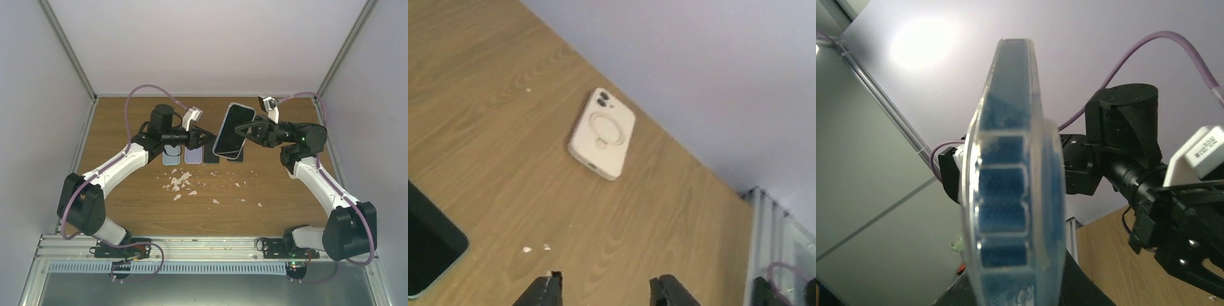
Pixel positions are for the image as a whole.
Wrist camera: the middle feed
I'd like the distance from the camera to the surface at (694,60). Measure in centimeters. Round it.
66 centimeters.
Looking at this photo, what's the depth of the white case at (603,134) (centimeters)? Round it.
Depth: 54 centimeters.
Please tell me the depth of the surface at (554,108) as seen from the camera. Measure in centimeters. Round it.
About 53 centimeters from the camera.
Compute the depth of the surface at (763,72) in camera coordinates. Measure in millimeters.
It's roughly 633 millimeters from the lens.
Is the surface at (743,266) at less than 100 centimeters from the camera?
Yes
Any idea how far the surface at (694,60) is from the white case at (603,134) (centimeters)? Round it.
It's about 22 centimeters.
